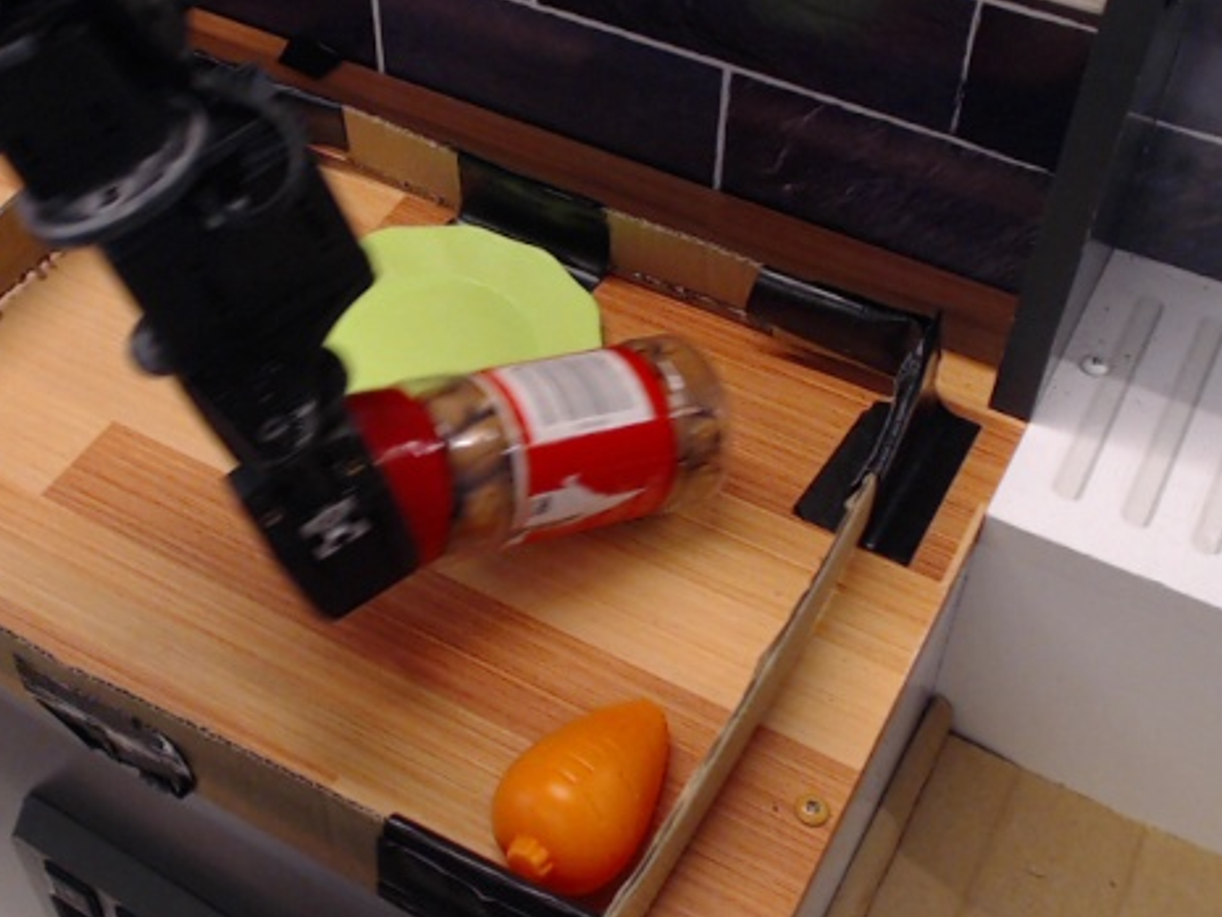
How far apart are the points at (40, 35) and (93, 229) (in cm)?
3.7
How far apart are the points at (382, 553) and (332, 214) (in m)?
0.077
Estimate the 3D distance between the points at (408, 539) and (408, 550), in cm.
0.9
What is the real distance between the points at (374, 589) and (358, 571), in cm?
0.7
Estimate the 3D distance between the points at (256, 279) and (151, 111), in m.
0.041
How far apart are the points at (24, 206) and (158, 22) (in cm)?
4.5
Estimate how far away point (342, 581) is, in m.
0.348
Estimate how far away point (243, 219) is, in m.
0.314
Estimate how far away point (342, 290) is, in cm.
33.0
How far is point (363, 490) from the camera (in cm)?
32.7
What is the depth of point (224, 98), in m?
0.315
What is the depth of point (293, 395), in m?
0.310
